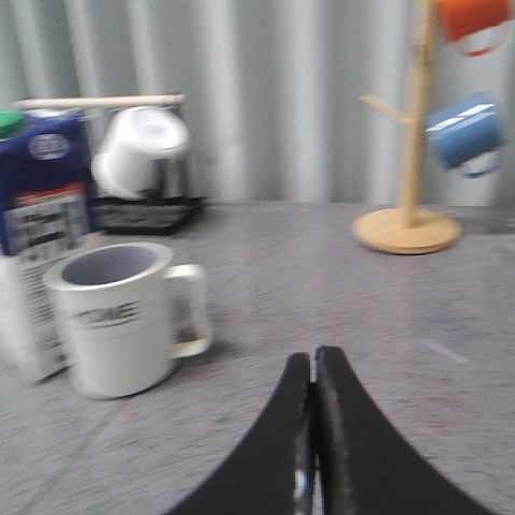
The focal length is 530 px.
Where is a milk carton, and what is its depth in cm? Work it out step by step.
Location: (29, 182)
Endpoints: (26, 113), (38, 380)
Size in pixels = sqrt((38 - 26)^2 + (380 - 113)^2) = 267 px
Physical size: about 21.0 cm
Distance = focal length * physical size / size in pixels = 530 * 21.0 / 267 = 41.7 cm
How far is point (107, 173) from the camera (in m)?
0.679
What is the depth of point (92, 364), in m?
0.394
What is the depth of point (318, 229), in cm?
71.9
